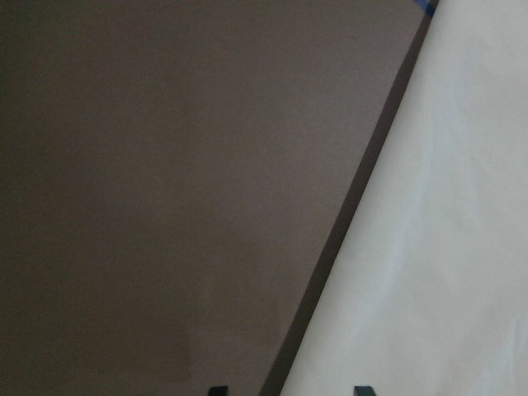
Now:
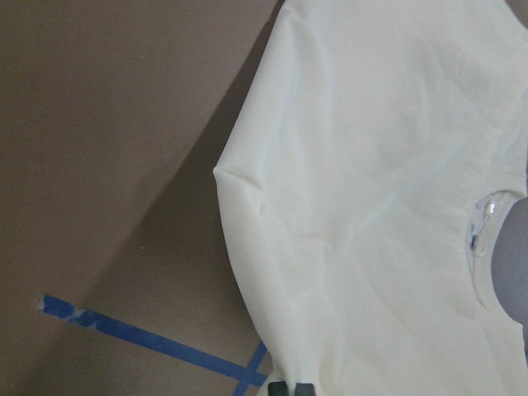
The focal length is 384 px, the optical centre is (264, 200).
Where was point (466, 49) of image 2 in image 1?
out of view
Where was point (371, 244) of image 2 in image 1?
out of view
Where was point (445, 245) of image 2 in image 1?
out of view
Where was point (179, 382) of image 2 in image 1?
out of view
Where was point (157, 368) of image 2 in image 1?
out of view
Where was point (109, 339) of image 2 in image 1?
out of view
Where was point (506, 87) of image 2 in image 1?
out of view
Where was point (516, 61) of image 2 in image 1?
out of view
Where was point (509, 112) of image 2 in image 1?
out of view
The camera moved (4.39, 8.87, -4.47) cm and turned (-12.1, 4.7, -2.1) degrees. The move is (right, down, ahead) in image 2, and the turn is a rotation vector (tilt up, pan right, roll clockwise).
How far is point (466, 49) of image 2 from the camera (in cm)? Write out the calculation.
In image 1: out of view, so can't triangulate
Estimated depth: about 36.1 cm
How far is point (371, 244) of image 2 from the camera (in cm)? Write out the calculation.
In image 1: out of view, so can't triangulate
Estimated depth: about 31.1 cm
